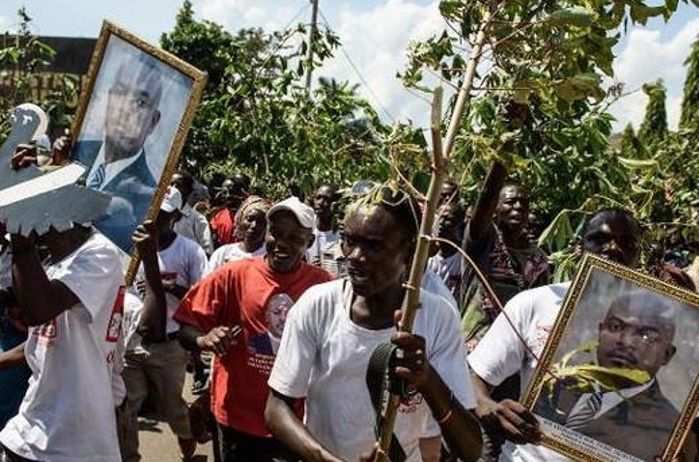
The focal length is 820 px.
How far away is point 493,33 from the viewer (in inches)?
78.3

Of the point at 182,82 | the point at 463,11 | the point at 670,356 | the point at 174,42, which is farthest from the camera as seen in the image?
the point at 174,42

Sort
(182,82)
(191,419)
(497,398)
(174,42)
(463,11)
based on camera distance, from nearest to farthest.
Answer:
(463,11), (182,82), (497,398), (191,419), (174,42)

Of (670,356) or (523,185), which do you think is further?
(523,185)

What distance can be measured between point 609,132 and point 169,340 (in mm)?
2840

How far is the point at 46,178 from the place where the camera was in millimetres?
2444

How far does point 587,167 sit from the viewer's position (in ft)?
13.5

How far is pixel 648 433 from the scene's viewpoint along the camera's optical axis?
287 centimetres

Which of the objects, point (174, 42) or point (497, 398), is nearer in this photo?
point (497, 398)

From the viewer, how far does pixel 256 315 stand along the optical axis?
369 centimetres

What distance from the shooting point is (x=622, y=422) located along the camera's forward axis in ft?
9.40

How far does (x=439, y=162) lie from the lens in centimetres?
195

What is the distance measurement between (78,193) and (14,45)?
3842 mm

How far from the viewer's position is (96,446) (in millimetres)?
2947

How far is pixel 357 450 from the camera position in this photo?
2.64 m

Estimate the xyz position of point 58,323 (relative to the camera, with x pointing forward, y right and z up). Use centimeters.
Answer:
(290, -105, -33)

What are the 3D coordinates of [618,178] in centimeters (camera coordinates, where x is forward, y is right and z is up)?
(426, 136, 26)

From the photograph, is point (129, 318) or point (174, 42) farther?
point (174, 42)

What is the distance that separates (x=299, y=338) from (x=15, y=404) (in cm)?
208

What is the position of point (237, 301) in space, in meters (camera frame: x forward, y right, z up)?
(3.76, -0.51, -0.32)

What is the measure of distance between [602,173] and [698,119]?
3.41 m

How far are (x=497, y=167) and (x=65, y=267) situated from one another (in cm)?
172

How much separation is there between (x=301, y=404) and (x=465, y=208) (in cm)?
314
